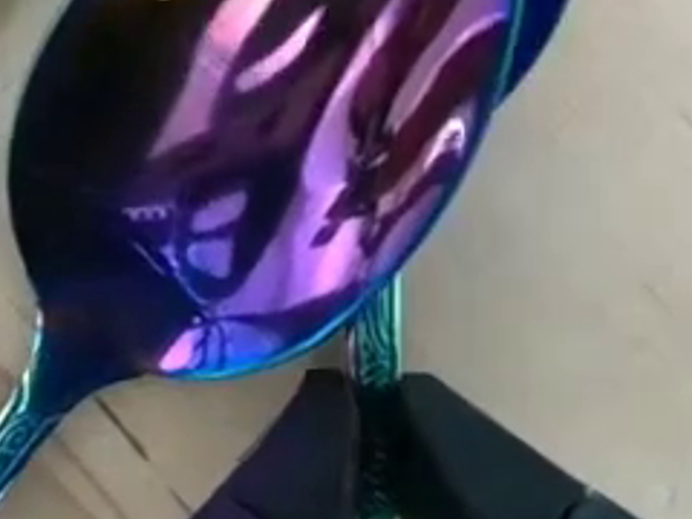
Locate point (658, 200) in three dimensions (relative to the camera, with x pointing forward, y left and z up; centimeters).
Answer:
(10.0, -3.3, 0.6)

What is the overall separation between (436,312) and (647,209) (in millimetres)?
25

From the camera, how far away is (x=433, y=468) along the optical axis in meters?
0.087

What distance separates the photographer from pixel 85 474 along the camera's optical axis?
99 millimetres

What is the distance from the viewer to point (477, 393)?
3.98 inches

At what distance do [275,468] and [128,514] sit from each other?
0.029 m

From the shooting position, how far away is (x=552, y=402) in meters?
0.102

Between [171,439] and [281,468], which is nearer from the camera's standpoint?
[281,468]

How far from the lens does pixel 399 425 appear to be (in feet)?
0.323

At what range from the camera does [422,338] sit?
0.328 feet

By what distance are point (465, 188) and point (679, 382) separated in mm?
32

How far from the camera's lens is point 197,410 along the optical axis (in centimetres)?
10.2

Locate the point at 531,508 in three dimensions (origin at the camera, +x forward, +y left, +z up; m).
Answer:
(0.073, -0.014, -0.019)

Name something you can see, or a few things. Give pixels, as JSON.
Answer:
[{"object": "iridescent purple spoon", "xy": [312, 87]}]

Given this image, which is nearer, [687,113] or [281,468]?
[281,468]

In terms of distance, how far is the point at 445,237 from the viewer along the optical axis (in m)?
0.099
